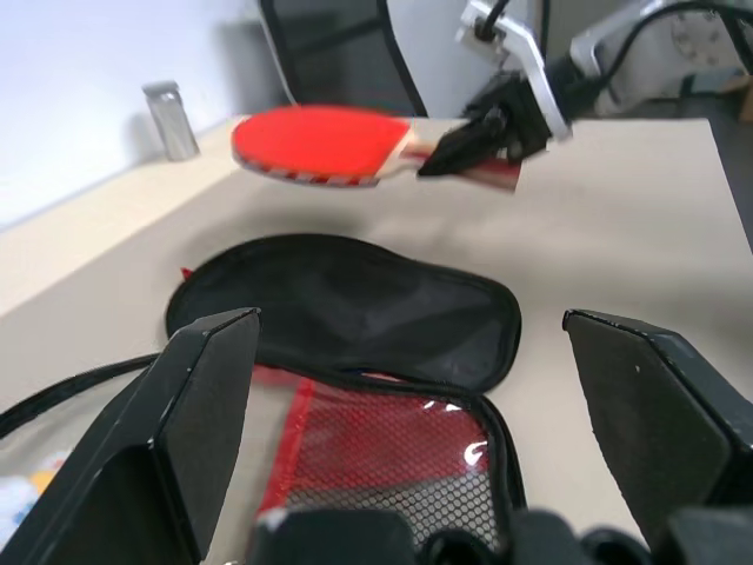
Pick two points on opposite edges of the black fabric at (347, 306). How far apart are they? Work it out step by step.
Physical span ≈ 27.6 cm
Edge pixels: (180, 286), (519, 327)
Span in pixels = √((519 - 180)² + (327 - 286)²) = 341 px
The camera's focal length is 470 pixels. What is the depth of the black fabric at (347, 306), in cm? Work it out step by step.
Distance = focal length · physical span / span in pixels = 470 · 27.6 / 341 = 38.0 cm
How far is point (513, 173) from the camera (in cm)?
38.0
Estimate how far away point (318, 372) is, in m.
0.289
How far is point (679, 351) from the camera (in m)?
0.072
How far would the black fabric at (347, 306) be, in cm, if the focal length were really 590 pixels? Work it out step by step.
Distance = focal length · physical span / span in pixels = 590 · 27.6 / 341 = 47.8 cm
